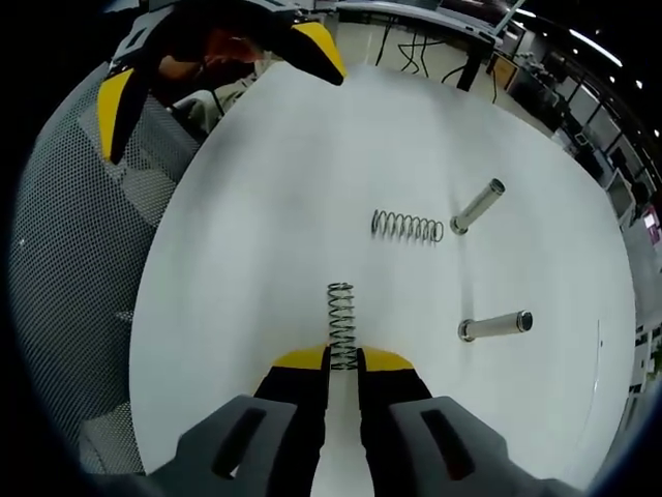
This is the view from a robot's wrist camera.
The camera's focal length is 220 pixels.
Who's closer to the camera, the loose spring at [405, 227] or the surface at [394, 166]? The loose spring at [405, 227] is in front.
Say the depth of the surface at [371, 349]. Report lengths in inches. It's about 4.3 inches away.
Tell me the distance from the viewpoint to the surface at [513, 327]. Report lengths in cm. I'd estimate 8.2 centimetres.
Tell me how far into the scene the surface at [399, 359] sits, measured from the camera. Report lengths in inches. That's 3.6 inches.
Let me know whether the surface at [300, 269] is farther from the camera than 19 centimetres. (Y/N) N
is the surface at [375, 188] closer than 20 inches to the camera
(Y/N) Y
